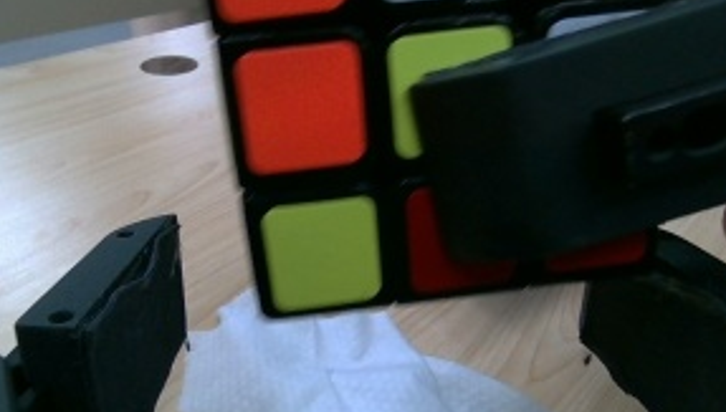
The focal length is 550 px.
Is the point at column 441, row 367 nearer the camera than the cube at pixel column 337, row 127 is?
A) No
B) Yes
A) No
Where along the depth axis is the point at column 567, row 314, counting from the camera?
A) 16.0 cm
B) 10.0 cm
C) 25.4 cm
C) 25.4 cm
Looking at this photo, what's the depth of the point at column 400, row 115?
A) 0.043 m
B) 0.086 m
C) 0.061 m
C) 0.061 m
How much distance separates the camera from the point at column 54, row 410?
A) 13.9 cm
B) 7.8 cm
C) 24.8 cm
B) 7.8 cm
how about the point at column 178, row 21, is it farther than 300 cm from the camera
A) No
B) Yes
A) No
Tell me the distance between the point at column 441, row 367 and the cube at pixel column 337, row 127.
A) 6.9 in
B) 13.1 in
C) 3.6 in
A) 6.9 in
